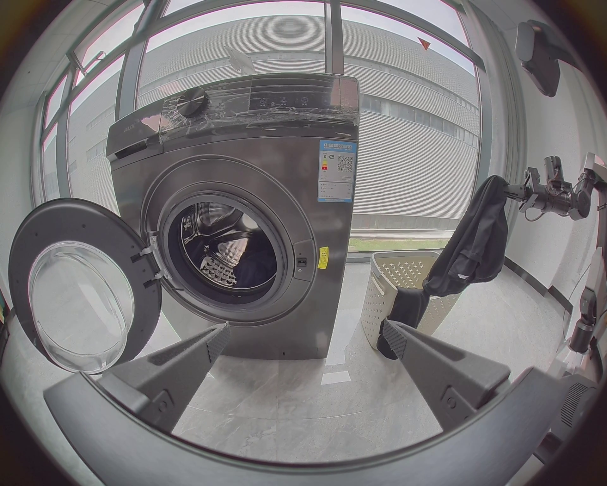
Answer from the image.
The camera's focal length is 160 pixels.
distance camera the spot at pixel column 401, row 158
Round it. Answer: 38 in.
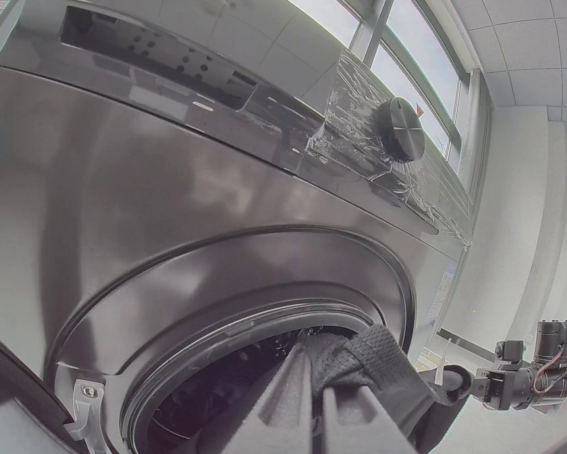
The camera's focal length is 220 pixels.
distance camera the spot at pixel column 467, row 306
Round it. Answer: 66 in.
